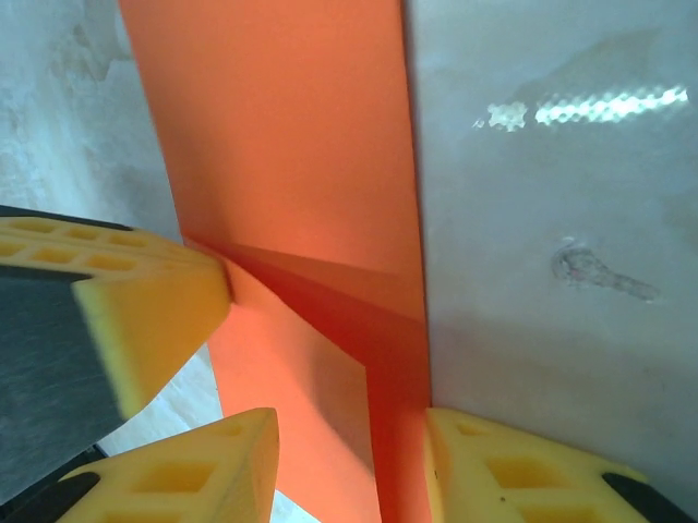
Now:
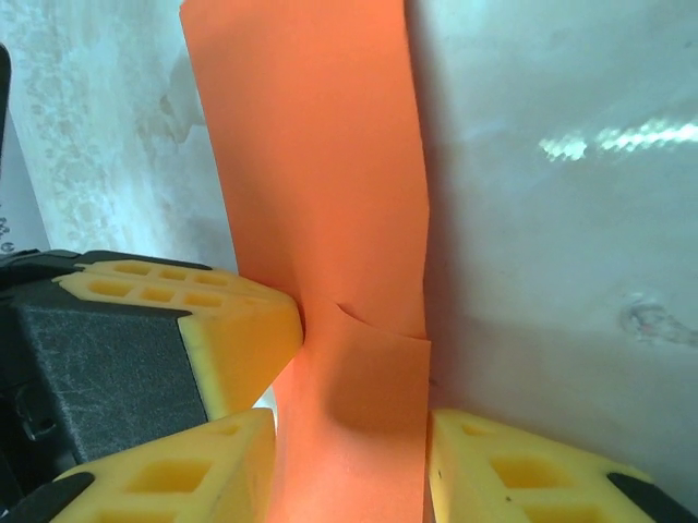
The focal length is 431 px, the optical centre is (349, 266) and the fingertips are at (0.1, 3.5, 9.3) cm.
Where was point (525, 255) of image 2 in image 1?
[462, 200]
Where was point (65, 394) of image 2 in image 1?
out of view
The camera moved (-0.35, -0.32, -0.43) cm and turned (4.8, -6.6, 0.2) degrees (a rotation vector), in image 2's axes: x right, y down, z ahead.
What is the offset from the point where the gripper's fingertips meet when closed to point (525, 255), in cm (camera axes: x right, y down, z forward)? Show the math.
Same point in image 1: (462, 200)
Lens distortion: small
Corrected for the turn = (462, 200) rotated by (-4.8, 6.6, -0.2) degrees = (515, 234)
Shift in y = 234 - 255 = -21 px
Pixels from centre = 234 - 266 = -32 px
Depth = (focal length * move down - pixels from centre * move ahead) / shift = (431 * (-0.32) - (-32) * (-0.43)) / (-21) = (-137.92 - 13.76) / (-21) = -151.68 / (-21) = 7.2 cm
Right of the camera = (x - centre x) * depth / focal length = (525 - 349) * 7.2 / 431 = 2.9 cm
Down from the camera = (y - centre y) * depth / focal length = (255 - 266) * 7.2 / 431 = -0.2 cm
Offset = (right, down, depth) - fingertips = (2.9, -0.2, 7.2) - (0.1, 3.5, 9.3) = (2.8, -3.7, -2.1) cm
Is that point where the fingertips would close? no
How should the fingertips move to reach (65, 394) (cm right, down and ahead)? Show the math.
Same point in image 1: out of view, so can't triangulate
Depth by eye ~ 9.2 cm
Right of the camera = (x - centre x) * depth / focal length = (65 - 349) * 9.2 / 431 = -6.1 cm
Down from the camera = (y - centre y) * depth / focal length = (394 - 266) * 9.2 / 431 = 2.7 cm
Offset = (right, down, depth) - fingertips = (-6.1, 2.7, 9.2) - (0.1, 3.5, 9.3) = (-6.2, -0.8, -0.1) cm
Is that point where the fingertips would close? no
